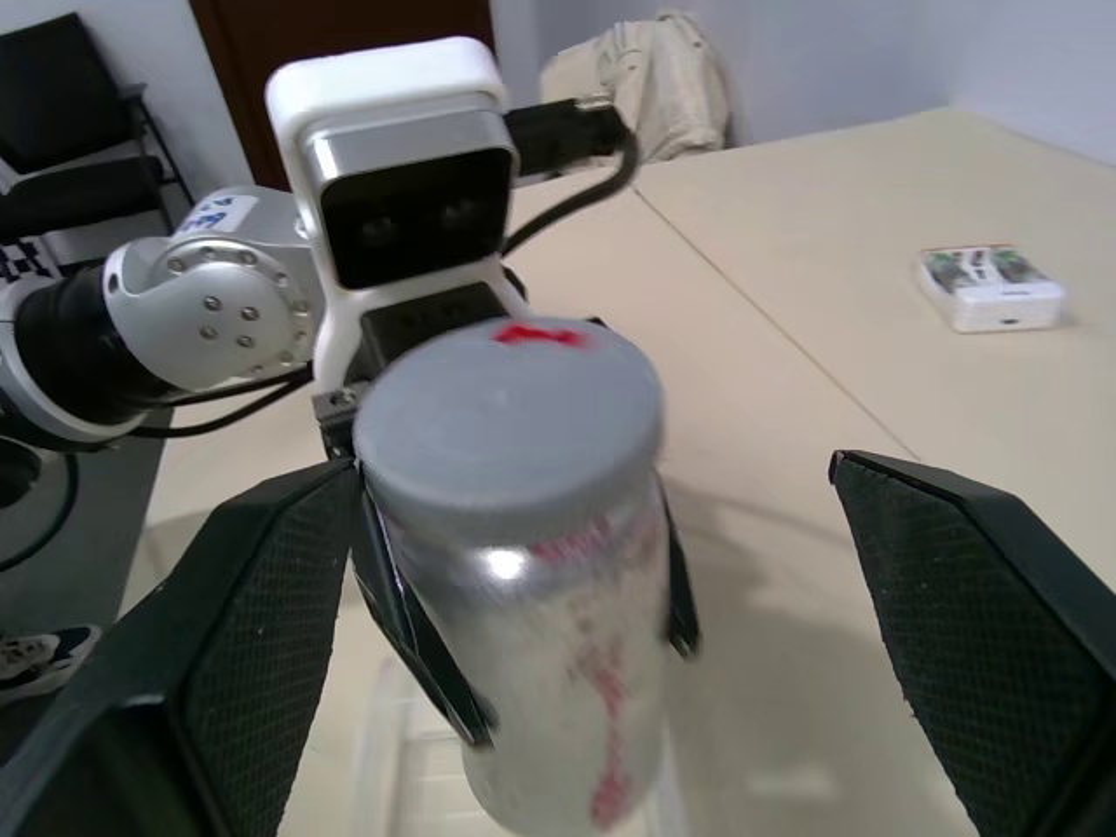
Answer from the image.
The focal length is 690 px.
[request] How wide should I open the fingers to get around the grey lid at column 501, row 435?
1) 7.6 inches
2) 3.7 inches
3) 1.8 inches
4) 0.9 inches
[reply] 3)
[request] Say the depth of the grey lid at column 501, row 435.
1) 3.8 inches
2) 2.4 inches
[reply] 1)
